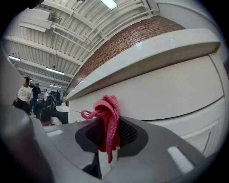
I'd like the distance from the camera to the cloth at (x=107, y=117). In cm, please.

9.9

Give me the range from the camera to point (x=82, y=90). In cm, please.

17.2

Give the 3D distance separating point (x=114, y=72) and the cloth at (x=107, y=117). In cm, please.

8.8

